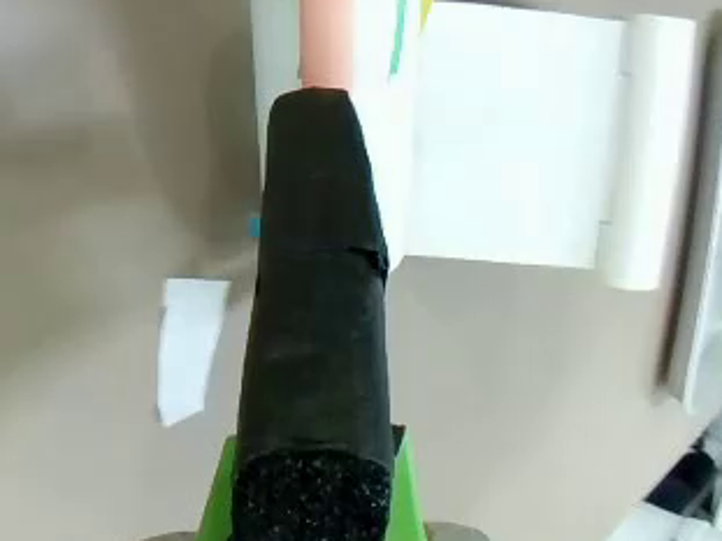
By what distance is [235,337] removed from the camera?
0.941ft

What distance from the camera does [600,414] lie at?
2.027 feet

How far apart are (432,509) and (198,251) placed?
0.782 feet

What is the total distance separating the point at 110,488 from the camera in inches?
10.13

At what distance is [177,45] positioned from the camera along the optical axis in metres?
0.236

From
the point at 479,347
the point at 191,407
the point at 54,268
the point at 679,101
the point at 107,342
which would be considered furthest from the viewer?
the point at 479,347

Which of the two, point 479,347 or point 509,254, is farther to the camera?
point 479,347

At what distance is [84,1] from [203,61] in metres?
0.047

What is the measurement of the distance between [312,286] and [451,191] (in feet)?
0.695

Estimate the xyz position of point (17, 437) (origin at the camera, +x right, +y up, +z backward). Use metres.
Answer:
(-0.097, -0.050, -0.225)

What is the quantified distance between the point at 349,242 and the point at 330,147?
2.8 centimetres

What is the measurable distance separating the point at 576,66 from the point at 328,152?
0.639 ft

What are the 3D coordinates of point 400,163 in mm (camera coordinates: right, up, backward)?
(11, 28, -220)

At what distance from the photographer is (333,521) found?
107 mm

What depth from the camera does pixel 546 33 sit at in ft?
1.036

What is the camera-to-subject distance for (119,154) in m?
0.230

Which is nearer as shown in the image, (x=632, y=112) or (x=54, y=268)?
(x=54, y=268)

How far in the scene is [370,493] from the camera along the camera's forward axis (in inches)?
4.23

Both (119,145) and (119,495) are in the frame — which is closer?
(119,145)

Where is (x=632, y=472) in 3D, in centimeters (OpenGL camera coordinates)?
(25.5, -18.7, -74.3)

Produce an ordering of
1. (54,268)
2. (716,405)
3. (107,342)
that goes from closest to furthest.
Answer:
(54,268), (107,342), (716,405)

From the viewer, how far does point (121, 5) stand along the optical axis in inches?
8.56

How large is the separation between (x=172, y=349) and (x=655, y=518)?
0.909 meters
